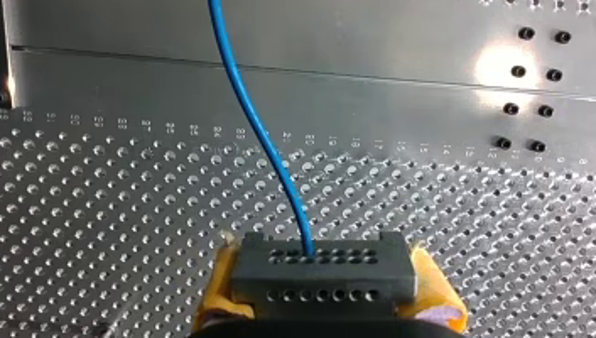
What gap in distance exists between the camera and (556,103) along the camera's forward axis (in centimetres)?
42.7

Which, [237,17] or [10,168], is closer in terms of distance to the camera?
[237,17]

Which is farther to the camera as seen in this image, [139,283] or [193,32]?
[139,283]

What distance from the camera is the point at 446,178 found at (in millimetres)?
446

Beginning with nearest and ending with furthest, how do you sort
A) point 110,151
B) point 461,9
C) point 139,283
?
point 461,9
point 110,151
point 139,283

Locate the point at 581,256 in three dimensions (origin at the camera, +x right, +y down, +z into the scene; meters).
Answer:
(0.264, 0.081, 0.463)

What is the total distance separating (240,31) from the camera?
418mm

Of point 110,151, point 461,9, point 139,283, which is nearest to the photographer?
point 461,9

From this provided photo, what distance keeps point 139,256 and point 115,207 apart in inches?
1.98

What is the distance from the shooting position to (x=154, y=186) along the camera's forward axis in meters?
0.455

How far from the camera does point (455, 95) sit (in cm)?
42.7

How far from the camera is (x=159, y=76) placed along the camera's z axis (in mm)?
430

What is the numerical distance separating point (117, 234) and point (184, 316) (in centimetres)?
10.2

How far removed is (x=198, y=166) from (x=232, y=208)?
4.8cm

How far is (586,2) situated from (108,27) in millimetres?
381

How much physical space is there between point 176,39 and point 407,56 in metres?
0.189

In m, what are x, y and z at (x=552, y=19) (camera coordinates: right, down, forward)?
(0.204, -0.120, 0.409)

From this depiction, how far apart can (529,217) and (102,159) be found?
0.383 m

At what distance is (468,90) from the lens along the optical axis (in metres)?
0.426

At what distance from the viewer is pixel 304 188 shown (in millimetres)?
454

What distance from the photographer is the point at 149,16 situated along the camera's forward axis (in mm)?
417

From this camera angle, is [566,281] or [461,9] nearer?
[461,9]

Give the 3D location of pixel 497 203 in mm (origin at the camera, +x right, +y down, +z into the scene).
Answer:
(179, 31, 451)
